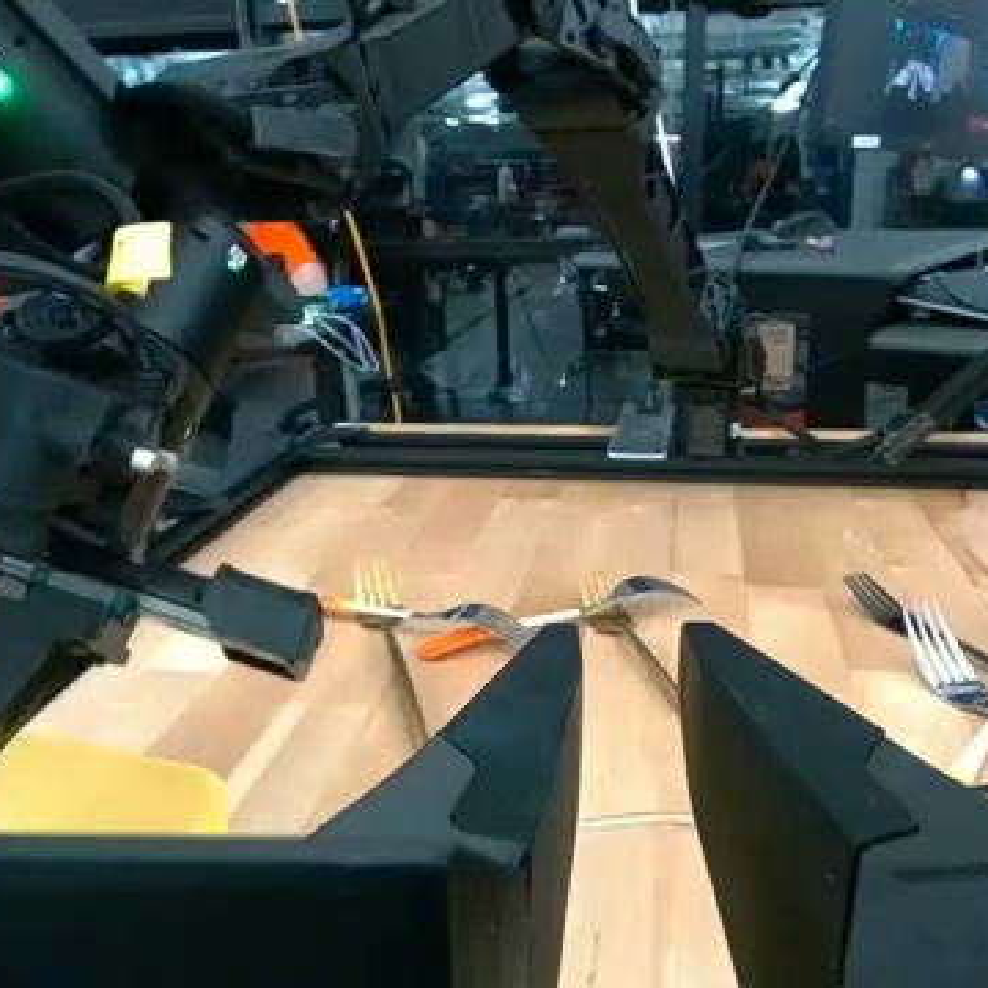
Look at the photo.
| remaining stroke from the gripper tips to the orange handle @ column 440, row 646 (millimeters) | 338 |
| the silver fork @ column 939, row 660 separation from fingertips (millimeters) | 405 |
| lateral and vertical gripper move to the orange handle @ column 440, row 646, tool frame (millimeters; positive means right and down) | [-68, 186] |
